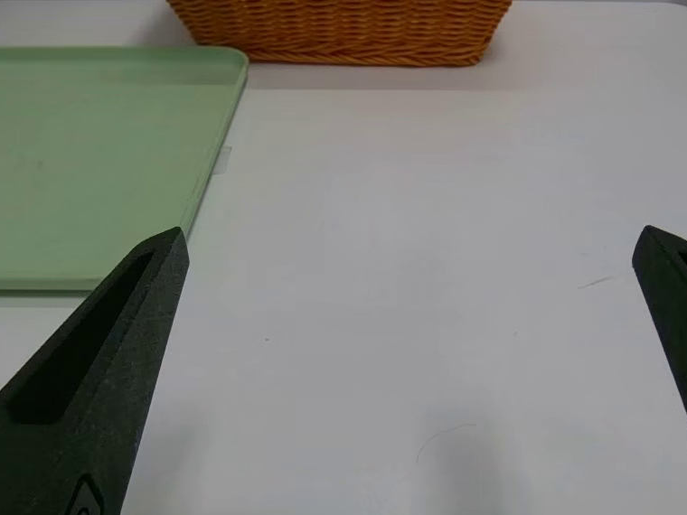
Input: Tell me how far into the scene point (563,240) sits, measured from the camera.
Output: 28.9 cm.
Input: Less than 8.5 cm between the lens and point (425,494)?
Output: No.
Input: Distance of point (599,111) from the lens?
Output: 39.0 cm.
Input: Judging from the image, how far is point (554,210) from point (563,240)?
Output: 2.6 cm.
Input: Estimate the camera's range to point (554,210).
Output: 30.8 cm.
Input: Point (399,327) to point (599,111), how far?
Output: 24.2 cm.
